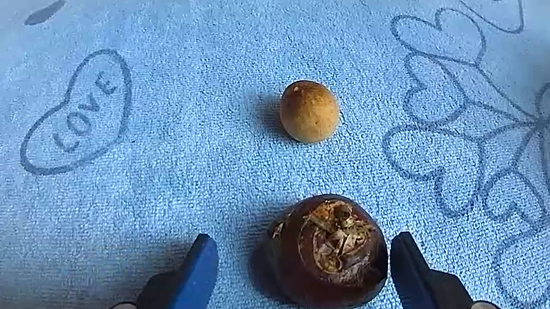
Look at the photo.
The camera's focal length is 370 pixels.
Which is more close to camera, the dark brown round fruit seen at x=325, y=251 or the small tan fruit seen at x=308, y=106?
the dark brown round fruit

